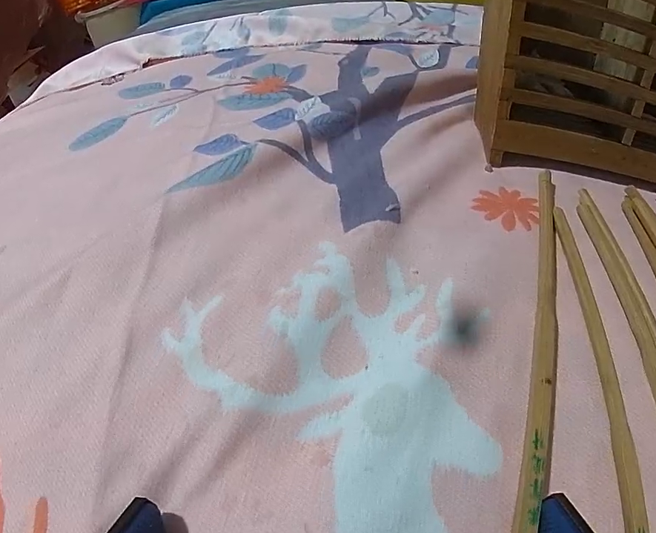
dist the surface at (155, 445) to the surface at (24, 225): 159 millimeters
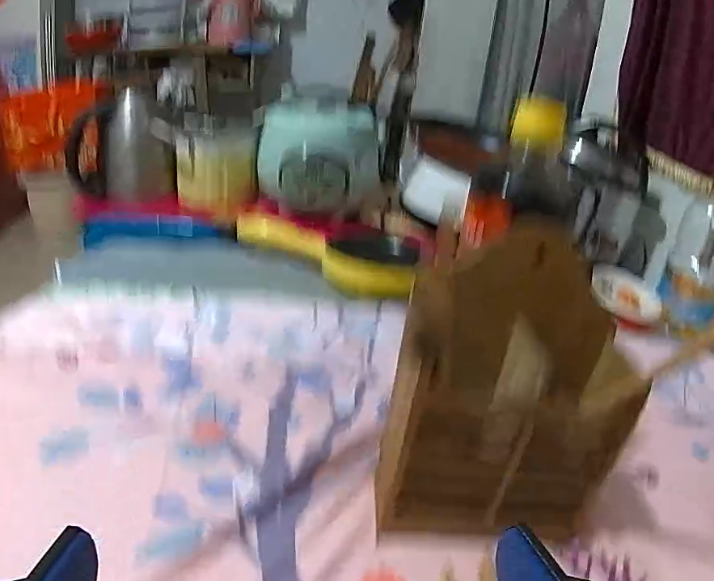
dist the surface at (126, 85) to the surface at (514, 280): 1979 millimeters
